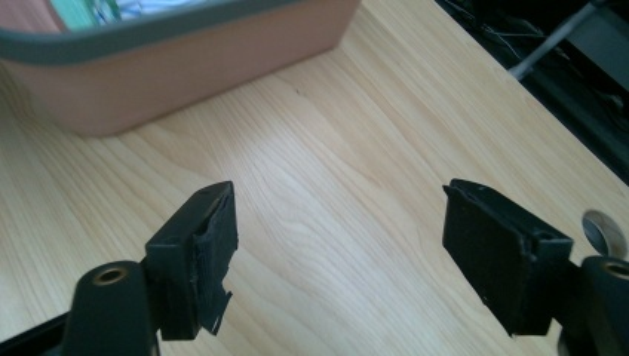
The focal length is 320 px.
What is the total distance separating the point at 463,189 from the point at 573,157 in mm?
339

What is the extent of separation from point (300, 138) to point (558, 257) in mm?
207

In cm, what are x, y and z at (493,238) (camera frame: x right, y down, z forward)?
(4.2, 1.4, 7.5)

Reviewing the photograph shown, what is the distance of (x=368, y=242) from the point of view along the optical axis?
23.3 centimetres

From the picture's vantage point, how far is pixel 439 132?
0.30 meters

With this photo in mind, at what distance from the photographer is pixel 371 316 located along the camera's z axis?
211 mm

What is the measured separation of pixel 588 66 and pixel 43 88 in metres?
2.19

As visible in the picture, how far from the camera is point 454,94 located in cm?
33.1

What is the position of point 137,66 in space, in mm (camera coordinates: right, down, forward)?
(-95, -60, 173)

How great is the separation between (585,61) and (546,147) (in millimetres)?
1806

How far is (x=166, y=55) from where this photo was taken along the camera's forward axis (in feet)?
0.59

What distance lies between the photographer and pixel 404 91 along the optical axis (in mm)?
312

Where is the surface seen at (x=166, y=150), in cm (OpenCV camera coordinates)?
(-10.2, -1.9, 22.2)

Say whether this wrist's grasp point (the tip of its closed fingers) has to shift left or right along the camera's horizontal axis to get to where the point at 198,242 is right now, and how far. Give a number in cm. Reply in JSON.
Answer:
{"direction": "left", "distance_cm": 3.3}

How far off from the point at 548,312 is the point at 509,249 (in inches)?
0.58

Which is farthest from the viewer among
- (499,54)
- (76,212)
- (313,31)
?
(499,54)

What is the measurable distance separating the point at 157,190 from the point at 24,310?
0.290ft

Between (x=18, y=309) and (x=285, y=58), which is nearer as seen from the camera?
(x=18, y=309)

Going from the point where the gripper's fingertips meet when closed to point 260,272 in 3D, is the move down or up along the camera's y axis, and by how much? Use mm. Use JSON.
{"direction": "down", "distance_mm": 53}

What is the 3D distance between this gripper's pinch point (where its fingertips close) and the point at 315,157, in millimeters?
142

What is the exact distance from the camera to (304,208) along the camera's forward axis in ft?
0.76

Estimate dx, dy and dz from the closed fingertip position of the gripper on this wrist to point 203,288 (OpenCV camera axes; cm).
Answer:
(-3.3, 1.8, -4.0)

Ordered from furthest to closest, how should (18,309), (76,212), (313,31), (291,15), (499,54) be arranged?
(499,54), (313,31), (291,15), (76,212), (18,309)

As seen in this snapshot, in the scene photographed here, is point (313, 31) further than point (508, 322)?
Yes

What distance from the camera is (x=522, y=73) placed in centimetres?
152.9

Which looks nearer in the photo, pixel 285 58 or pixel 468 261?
pixel 468 261

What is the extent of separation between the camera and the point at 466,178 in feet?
0.93
